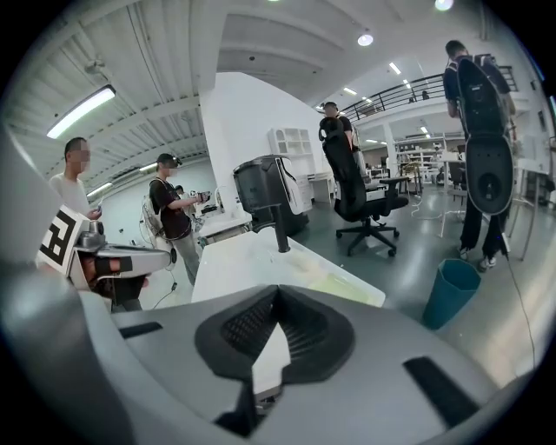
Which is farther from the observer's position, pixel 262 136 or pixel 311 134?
pixel 311 134

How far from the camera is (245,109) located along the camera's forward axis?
214.6cm

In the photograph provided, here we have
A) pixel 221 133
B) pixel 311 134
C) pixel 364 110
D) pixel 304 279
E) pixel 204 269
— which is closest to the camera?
pixel 304 279

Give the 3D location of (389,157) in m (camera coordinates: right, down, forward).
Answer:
(4.023, -2.321, 3.645)

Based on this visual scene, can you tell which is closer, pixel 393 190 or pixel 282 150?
pixel 393 190

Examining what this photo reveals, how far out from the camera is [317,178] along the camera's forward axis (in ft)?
7.992

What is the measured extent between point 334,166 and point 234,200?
1.314 metres

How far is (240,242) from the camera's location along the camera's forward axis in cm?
66.0

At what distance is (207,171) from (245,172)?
3576 mm

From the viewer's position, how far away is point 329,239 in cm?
137.9

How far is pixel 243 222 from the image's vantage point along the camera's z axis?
1.126 m

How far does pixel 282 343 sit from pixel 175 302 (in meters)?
1.803

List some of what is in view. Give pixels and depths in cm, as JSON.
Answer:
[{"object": "tap", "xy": [281, 230], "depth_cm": 45.1}, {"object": "pale rectangle", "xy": [347, 285], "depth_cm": 25.1}]

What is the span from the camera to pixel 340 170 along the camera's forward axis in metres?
0.948

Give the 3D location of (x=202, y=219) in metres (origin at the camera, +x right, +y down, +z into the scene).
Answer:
(-1.139, -0.032, 1.806)

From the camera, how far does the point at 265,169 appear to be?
4.530ft

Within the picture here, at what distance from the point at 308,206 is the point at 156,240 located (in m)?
2.535

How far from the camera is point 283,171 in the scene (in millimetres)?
1509
